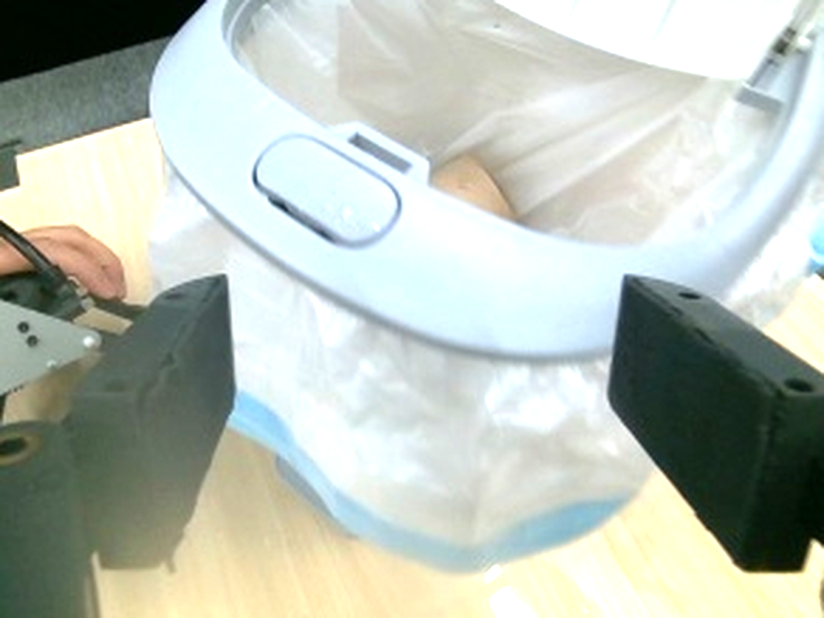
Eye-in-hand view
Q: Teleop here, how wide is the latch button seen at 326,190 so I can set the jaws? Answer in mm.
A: 21 mm.
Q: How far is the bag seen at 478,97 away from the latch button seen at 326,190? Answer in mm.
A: 199 mm.
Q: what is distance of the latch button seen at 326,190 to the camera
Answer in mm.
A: 156 mm.
